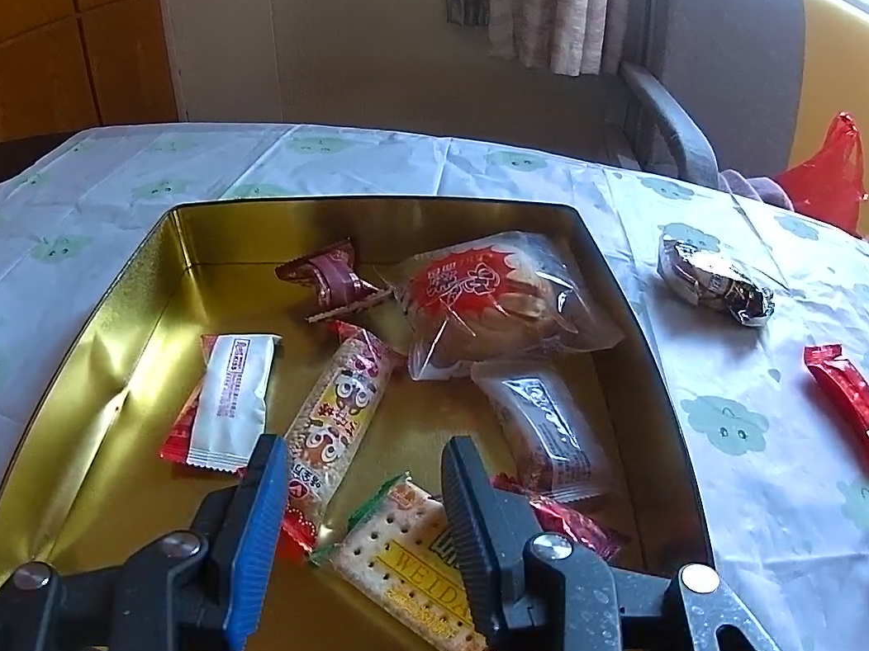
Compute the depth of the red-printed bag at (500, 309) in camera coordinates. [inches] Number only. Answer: 9.7
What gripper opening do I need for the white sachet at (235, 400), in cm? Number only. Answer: 3.5
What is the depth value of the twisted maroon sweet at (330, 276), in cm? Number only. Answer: 28.7
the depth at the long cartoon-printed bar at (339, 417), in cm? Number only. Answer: 22.2
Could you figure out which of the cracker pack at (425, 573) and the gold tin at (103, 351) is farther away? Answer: gold tin
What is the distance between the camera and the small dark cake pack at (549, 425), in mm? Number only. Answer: 223
